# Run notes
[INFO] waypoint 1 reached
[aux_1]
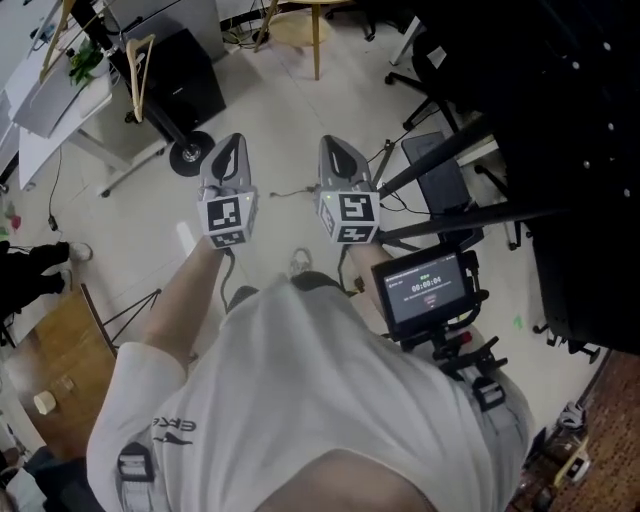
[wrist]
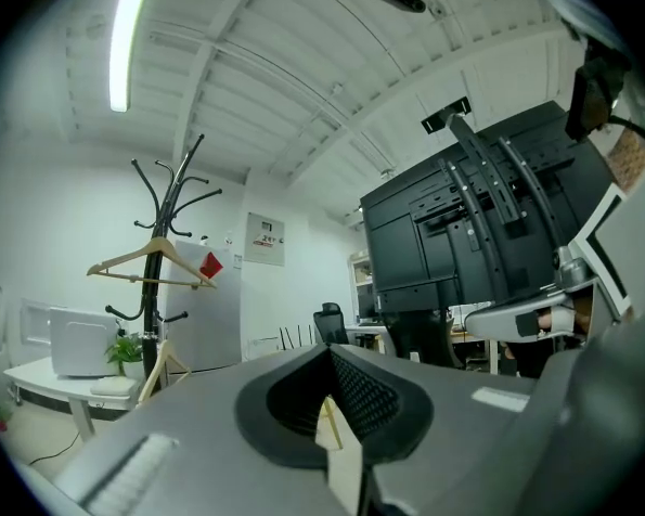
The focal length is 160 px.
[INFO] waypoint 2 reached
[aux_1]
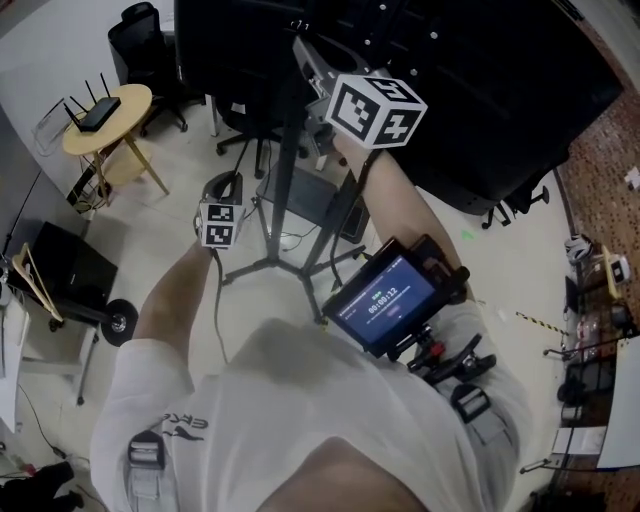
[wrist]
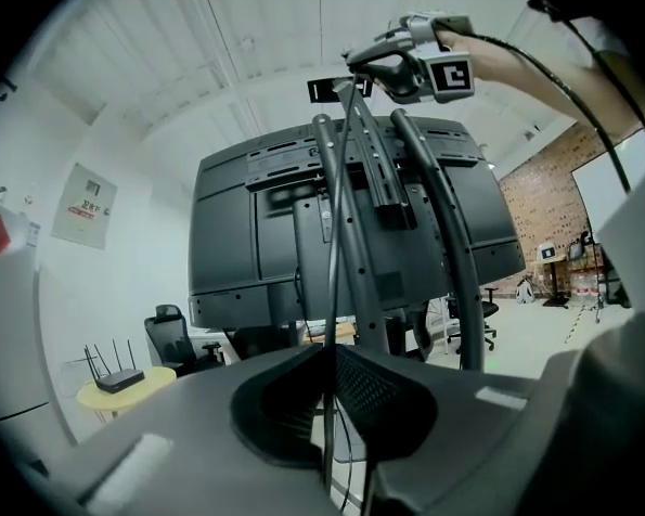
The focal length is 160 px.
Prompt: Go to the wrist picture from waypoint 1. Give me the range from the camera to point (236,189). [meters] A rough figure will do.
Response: 1.9 m

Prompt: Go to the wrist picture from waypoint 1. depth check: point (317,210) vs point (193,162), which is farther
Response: point (317,210)

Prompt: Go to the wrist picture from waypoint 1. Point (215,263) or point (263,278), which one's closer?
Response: point (215,263)

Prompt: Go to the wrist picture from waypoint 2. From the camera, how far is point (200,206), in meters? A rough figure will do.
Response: 0.5 m

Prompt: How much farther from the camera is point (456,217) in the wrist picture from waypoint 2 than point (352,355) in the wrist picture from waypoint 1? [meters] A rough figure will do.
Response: 0.2 m

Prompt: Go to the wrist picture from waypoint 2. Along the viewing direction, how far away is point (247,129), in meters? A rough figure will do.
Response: 1.5 m

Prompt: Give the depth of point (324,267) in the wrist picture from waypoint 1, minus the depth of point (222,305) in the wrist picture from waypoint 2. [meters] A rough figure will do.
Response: 2.2 m

